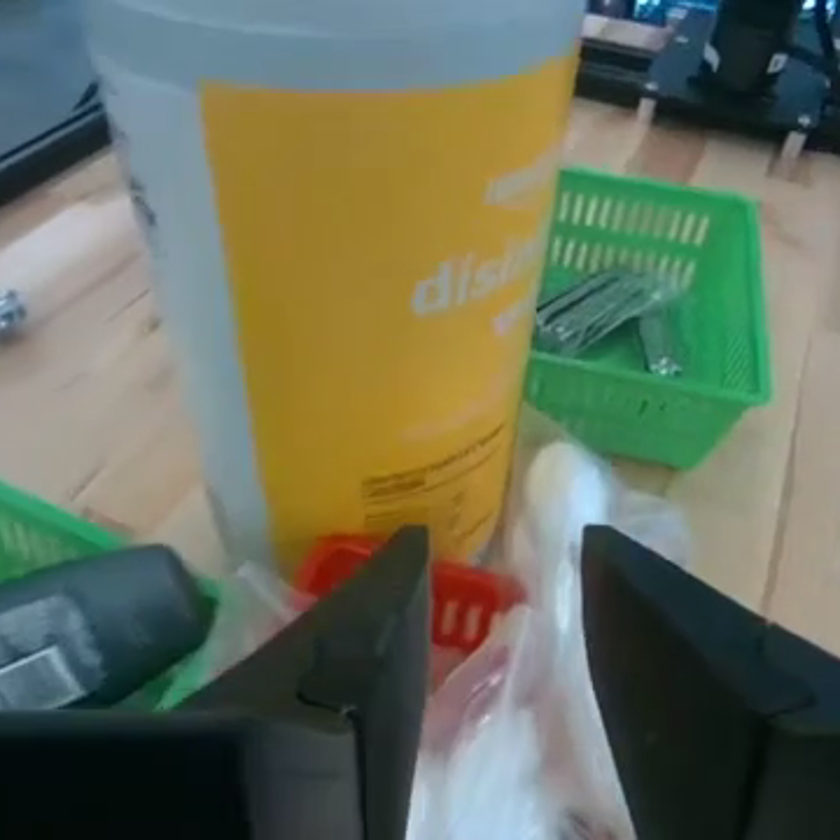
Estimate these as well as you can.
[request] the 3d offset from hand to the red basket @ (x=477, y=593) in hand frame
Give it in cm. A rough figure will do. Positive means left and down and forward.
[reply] [0, 6, 9]
